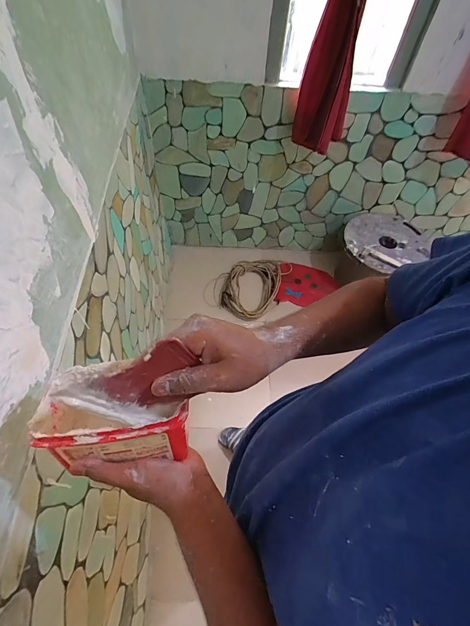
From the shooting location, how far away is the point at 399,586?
0.161 metres

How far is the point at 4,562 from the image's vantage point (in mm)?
373

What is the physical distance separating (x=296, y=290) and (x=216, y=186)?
0.792 meters

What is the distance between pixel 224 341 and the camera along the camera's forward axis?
265mm

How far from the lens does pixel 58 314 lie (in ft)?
1.746

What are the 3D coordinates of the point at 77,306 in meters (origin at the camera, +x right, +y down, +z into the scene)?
(-0.315, -0.013, 0.604)

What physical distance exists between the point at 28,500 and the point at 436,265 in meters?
0.596

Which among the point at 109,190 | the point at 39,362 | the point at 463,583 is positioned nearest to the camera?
the point at 463,583

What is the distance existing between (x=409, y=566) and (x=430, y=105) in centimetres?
193.7

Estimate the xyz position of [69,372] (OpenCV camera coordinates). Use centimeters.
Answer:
(-19.8, 7.2, 36.1)

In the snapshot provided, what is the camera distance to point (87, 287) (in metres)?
0.662

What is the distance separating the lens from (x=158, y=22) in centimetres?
102.4

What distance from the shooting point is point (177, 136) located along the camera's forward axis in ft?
4.668

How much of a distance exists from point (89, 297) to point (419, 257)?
1.773m

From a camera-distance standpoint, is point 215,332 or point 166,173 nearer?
point 215,332

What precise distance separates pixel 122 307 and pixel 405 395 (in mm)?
825

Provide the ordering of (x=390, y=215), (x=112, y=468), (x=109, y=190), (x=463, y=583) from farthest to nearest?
(x=390, y=215) → (x=109, y=190) → (x=112, y=468) → (x=463, y=583)

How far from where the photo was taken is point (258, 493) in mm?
316

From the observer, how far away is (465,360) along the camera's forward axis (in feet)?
0.647

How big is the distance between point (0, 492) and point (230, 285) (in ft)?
5.102

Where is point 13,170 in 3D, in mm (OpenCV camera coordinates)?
(-307, -198, 418)

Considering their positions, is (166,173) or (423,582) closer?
(423,582)

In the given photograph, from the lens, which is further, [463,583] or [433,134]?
[433,134]
